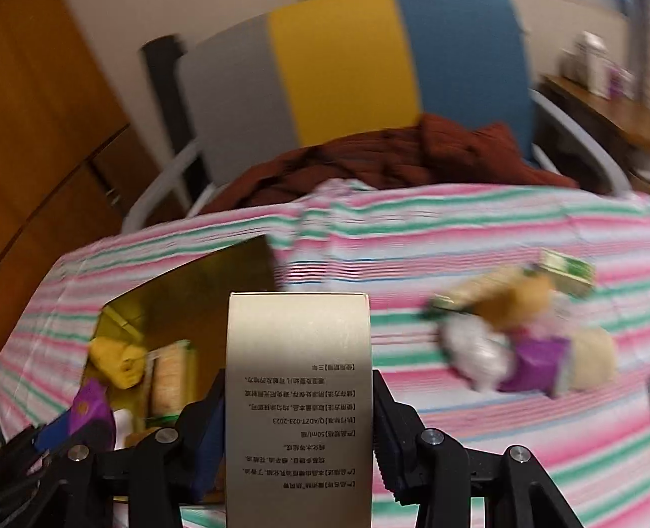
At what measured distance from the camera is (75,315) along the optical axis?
1.539 ft

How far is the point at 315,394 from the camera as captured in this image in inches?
3.74

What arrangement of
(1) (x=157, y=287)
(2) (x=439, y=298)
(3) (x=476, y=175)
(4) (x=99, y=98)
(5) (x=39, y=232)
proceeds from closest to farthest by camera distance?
(2) (x=439, y=298) → (1) (x=157, y=287) → (3) (x=476, y=175) → (5) (x=39, y=232) → (4) (x=99, y=98)

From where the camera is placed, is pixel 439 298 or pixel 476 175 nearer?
pixel 439 298

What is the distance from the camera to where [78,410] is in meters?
0.14

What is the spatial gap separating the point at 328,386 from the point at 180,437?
5.0cm

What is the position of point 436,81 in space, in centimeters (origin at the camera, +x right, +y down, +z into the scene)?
(32.1, -52.0, 72.4)

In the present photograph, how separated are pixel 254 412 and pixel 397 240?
1.049 feet

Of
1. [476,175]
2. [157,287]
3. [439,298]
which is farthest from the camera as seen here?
[476,175]

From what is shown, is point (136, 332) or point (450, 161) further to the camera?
point (450, 161)

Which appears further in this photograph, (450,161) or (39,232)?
(39,232)

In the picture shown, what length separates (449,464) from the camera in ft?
0.20

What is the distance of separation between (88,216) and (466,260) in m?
1.31

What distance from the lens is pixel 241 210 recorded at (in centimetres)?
52.3

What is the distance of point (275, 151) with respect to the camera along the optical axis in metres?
0.96

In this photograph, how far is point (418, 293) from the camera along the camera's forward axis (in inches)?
12.57

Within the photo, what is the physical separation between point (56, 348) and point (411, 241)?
0.66m

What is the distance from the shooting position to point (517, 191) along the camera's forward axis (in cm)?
38.2

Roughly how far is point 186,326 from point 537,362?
389mm

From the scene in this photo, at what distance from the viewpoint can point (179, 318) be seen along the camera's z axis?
0.38 metres

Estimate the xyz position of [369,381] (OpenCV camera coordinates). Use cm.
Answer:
(1.6, 3.9, 9.8)

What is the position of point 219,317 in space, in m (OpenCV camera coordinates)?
(-0.129, 0.065, 0.358)

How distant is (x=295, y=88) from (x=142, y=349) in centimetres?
82.0
